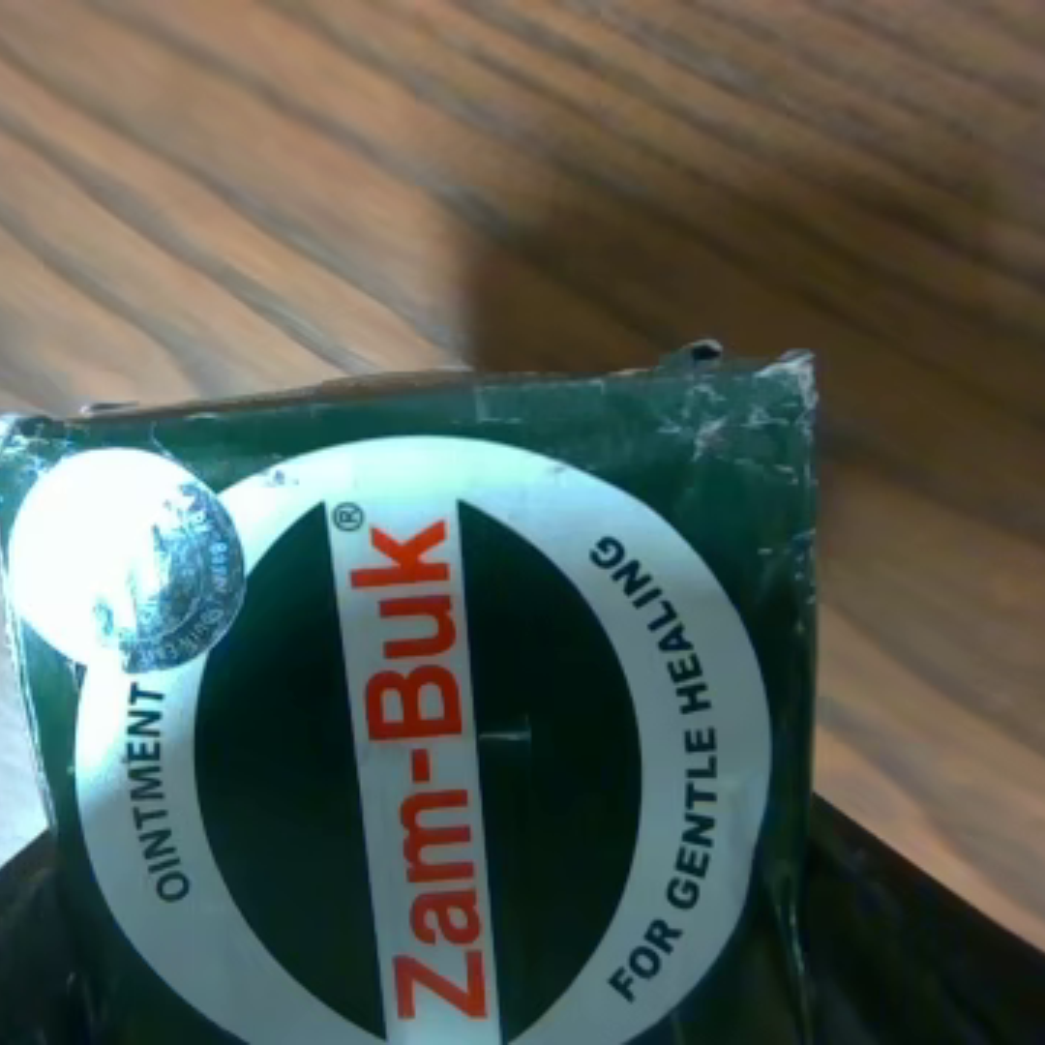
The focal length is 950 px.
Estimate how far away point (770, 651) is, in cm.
6.8
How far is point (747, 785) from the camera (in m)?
0.07
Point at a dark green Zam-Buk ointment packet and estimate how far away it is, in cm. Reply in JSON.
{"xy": [410, 611], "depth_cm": 6.8}
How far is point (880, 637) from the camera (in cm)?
13.6
